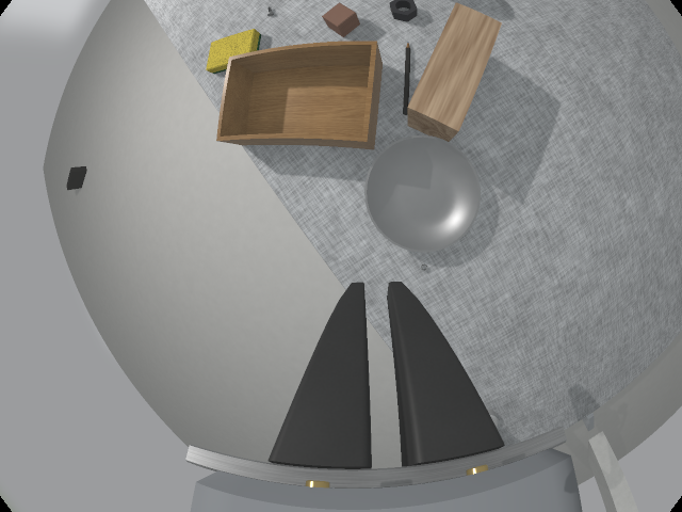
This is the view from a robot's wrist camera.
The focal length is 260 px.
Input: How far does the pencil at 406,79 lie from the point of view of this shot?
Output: It's 30.5 cm away.
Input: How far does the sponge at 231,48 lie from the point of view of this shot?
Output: It's 32.9 cm away.
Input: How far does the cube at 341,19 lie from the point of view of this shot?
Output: It's 27.1 cm away.
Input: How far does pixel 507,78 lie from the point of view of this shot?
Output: It's 26.8 cm away.
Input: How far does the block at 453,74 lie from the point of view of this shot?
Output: It's 22.0 cm away.
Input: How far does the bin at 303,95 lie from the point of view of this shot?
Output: It's 35.1 cm away.
